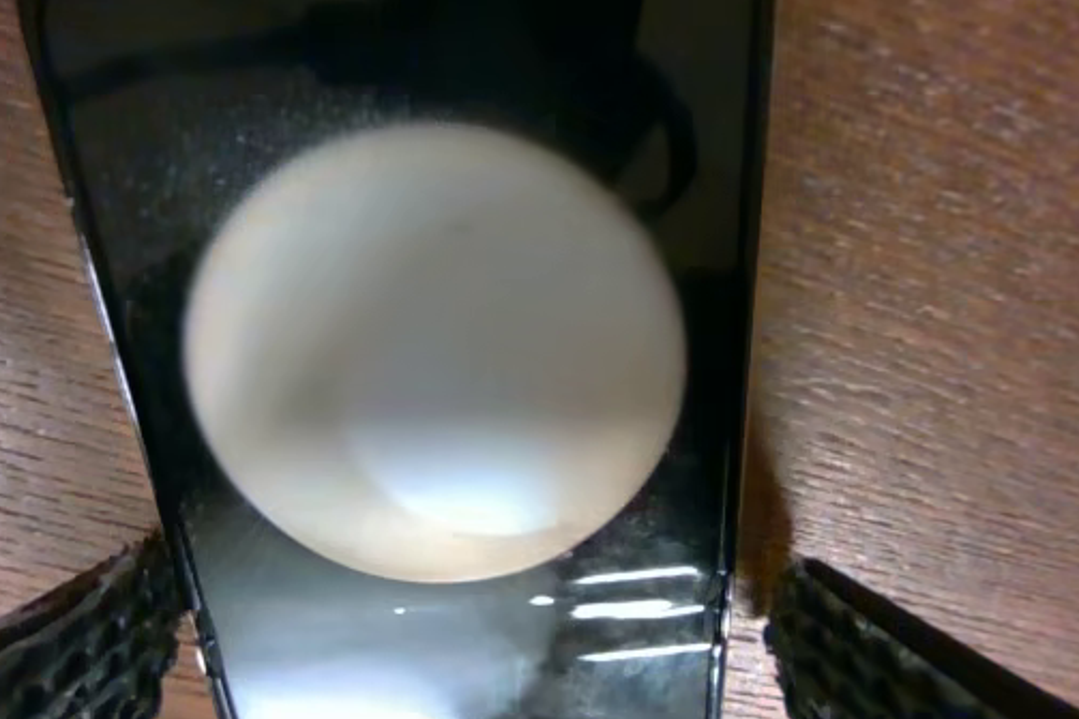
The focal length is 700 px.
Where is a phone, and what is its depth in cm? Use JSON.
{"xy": [217, 61], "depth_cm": 7.1}
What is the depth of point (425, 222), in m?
0.074
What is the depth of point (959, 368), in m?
0.092
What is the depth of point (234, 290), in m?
0.078
